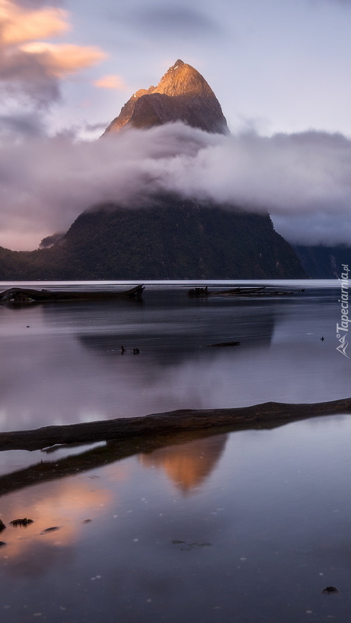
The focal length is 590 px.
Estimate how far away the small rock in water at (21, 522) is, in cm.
670.3
